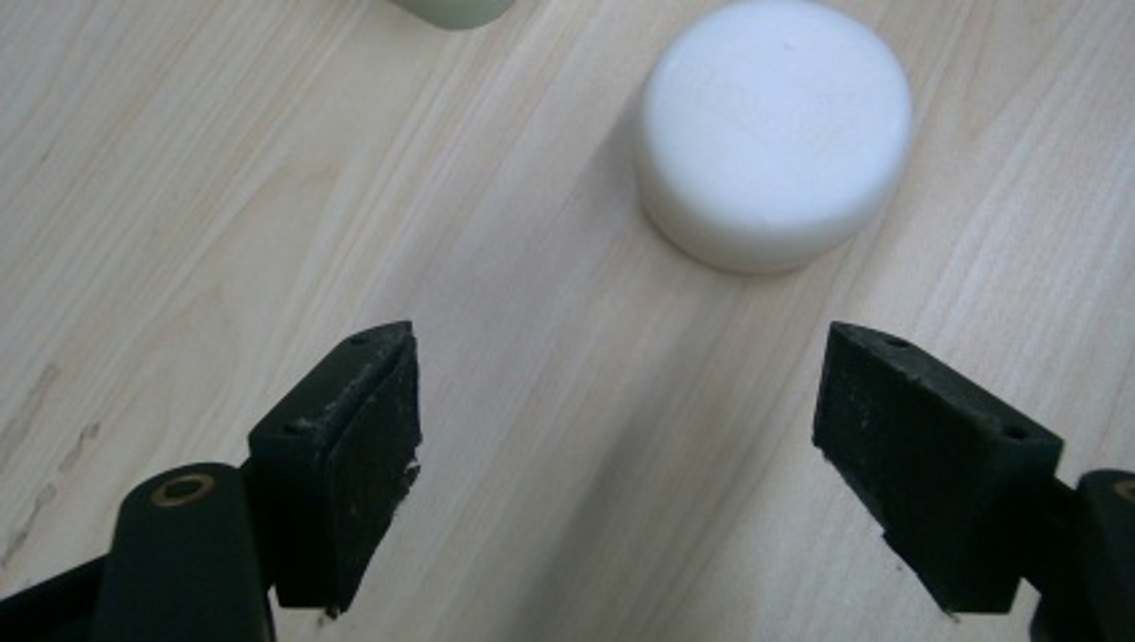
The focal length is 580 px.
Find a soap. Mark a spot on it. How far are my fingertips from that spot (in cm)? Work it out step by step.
Where the fingertips would meet: pixel (617, 359), depth: about 11.4 cm
Soap: pixel (774, 127), depth: about 13.4 cm
Ahead = object depth - fingertip depth = 13.4 - 11.4 = 2.0 cm
Right of the fingertips: about 3.8 cm
Down from the fingertips: about -5.2 cm
Straight-line distance = sqrt(ahead^2 + right^2 + down^2) = sqrt(2.0^2 + 3.8^2 + (-5.2)^2) = 6.7 cm
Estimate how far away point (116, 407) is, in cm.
18.5
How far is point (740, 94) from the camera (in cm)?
13.7
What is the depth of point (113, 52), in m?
0.213
